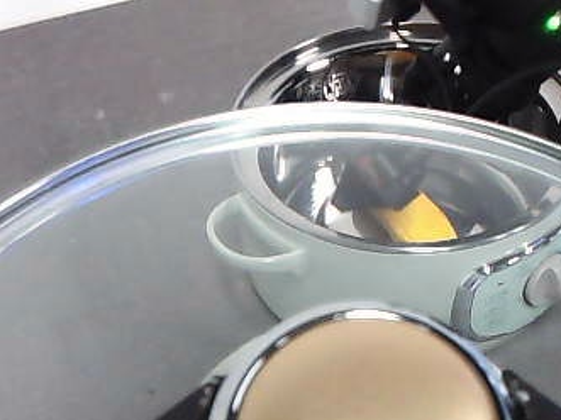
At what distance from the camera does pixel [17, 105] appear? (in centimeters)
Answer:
It's about 80.7 centimeters away.
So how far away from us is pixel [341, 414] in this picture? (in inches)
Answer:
3.9 inches or so.
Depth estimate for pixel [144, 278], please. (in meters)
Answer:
Maybe 0.558 meters.
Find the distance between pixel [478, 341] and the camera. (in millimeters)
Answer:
Approximately 485 millimeters.
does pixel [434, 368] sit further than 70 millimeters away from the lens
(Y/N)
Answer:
Y
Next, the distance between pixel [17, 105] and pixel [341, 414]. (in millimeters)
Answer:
Somewhere around 766 millimeters.
